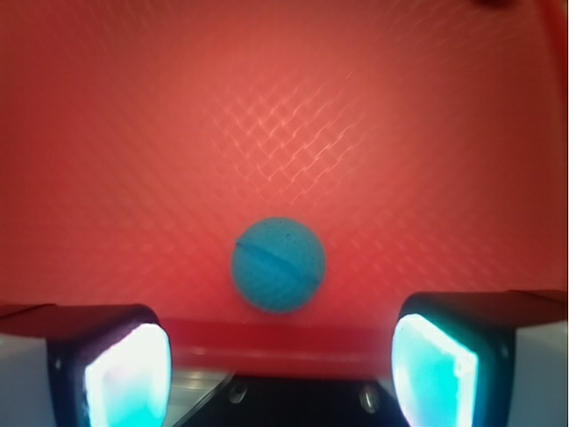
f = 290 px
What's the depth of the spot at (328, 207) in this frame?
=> 16.4 cm.
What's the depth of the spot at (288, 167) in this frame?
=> 16.5 cm.
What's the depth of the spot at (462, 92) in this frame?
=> 16.4 cm.
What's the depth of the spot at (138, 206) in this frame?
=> 16.6 cm.
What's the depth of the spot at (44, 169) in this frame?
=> 16.5 cm.
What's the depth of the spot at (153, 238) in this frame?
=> 16.6 cm.
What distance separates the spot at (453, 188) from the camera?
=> 16.4 cm.
